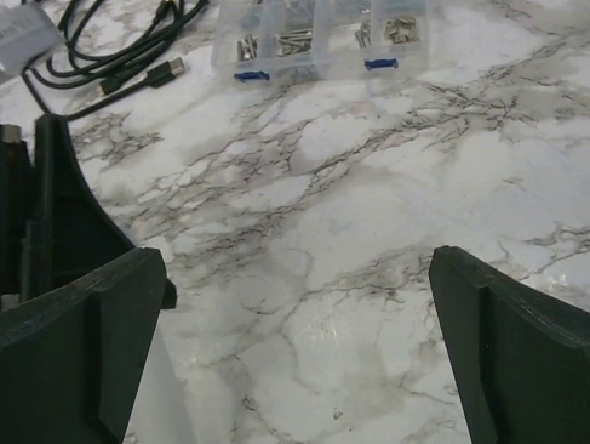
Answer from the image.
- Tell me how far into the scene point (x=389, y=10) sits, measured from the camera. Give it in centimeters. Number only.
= 43.2
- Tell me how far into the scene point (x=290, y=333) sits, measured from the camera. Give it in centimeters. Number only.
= 37.9
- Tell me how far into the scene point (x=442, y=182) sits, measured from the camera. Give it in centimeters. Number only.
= 37.9
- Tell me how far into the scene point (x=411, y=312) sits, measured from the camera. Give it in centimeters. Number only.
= 35.7
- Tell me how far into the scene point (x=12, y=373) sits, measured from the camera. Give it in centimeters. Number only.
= 7.8
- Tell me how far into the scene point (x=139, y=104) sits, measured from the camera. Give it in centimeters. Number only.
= 49.7
